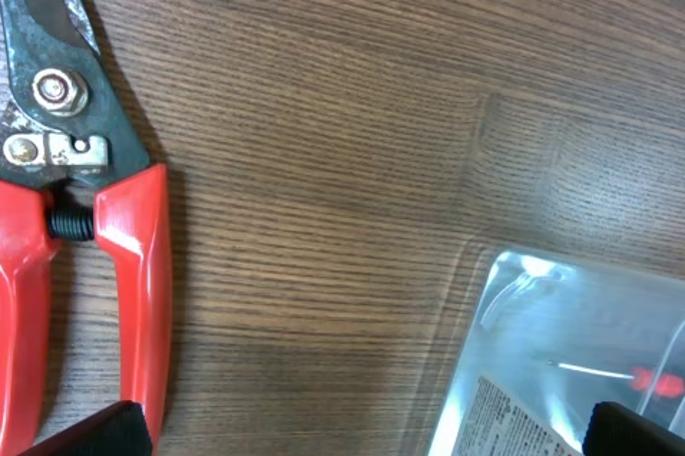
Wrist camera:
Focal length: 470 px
If this image were projected onto a see-through screen, is the container at pixel x=578, y=321 on the left or right for viewers on the projector's side? right
Say someone nudges the container at pixel x=578, y=321 straight away from the middle of the picture. Would it slide right or left? right
